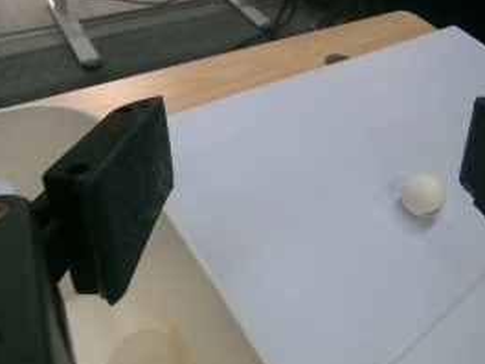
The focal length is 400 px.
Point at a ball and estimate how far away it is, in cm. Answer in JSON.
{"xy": [421, 193], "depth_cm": 35.3}
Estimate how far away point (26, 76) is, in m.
1.351
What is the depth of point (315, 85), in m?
0.489
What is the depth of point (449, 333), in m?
0.299
